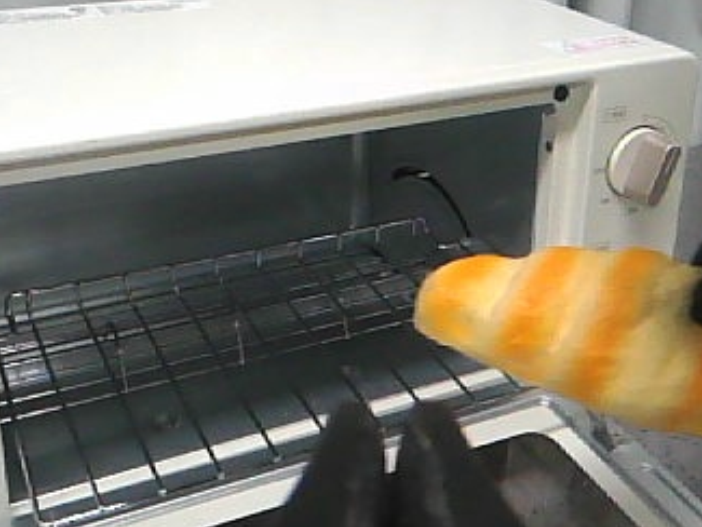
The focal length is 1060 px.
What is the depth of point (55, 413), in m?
0.493
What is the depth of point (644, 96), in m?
0.496
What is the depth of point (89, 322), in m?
0.569
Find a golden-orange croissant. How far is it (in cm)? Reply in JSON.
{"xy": [590, 327], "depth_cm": 30.2}
